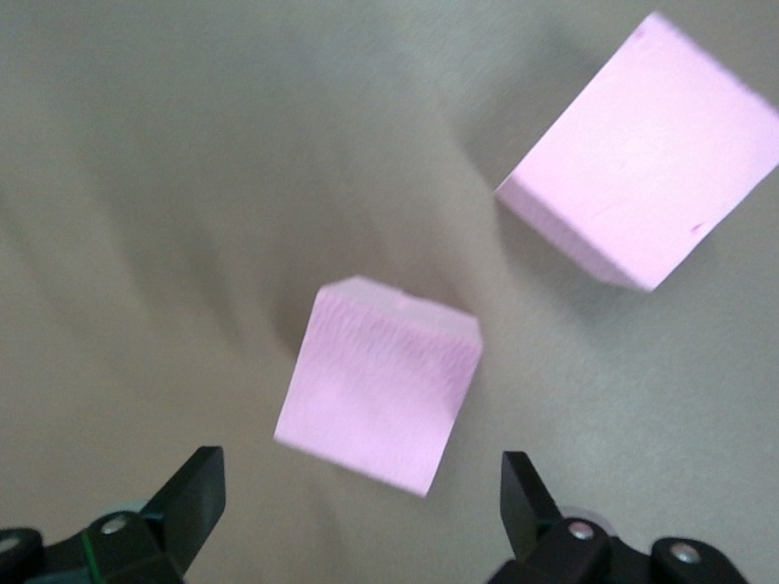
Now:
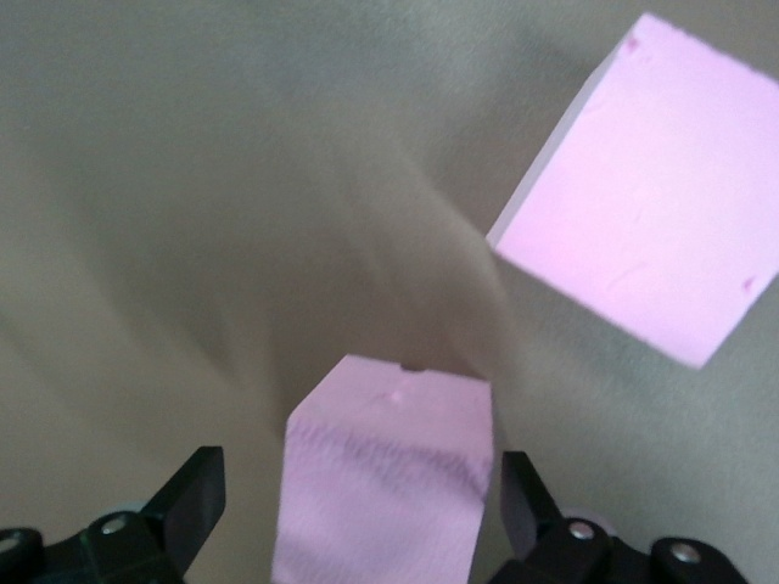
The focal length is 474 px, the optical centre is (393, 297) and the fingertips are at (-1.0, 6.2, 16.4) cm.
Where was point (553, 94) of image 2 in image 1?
[570, 80]
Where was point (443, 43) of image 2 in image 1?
[483, 28]
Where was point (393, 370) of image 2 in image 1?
[398, 292]
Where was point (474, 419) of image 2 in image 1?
[465, 329]
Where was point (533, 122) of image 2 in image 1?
[548, 103]
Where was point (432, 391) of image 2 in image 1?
[431, 308]
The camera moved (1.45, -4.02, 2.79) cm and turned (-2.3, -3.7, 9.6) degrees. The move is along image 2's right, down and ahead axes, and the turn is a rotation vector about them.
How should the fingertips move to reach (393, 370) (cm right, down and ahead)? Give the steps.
Same point in image 1: (398, 292)
Lens distortion: small
With the camera's turn undone = (398, 292) rotated by (2.3, 3.7, -9.6) degrees = (426, 270)
Parallax in y = 270 - 370 = -100 px
Pixels from centre = 270 - 297 = -27 px
Depth = (focal length * move down - pixels from centre * move ahead) / parallax = (474 * (-4.02) - (-27) * 2.79) / (-100) = (-1905.48 - (-75.33)) / (-100) = -1830.15 / (-100) = 18.3 cm
Right of the camera = (x - centre x) * depth / focal length = (393 - 393) * 18.3 / 474 = 0.0 cm
Down from the camera = (y - centre y) * depth / focal length = (370 - 297) * 18.3 / 474 = 2.8 cm
Offset = (right, down, depth) - fingertips = (0.0, 2.8, 18.3) - (-1.0, 6.2, 16.4) = (1.0, -3.4, 1.9) cm
Between the fingers? no
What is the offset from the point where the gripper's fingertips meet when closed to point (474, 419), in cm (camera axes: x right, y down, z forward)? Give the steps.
Same point in image 1: (465, 329)
Lens distortion: small
With the camera's turn undone = (465, 329) rotated by (2.3, 3.7, -9.6) degrees = (499, 295)
Parallax in y = 295 - 419 = -124 px
Pixels from centre = 295 - 297 = -2 px
Depth = (focal length * move down - pixels from centre * move ahead) / parallax = (474 * (-4.02) - (-2) * 2.79) / (-124) = (-1905.48 - (-5.58)) / (-124) = -1899.9 / (-124) = 15.3 cm
Right of the camera = (x - centre x) * depth / focal length = (474 - 393) * 15.3 / 474 = 2.6 cm
Down from the camera = (y - centre y) * depth / focal length = (419 - 297) * 15.3 / 474 = 3.9 cm
Offset = (right, down, depth) - fingertips = (2.6, 3.9, 15.3) - (-1.0, 6.2, 16.4) = (3.6, -2.3, -1.1) cm
Between the fingers? no
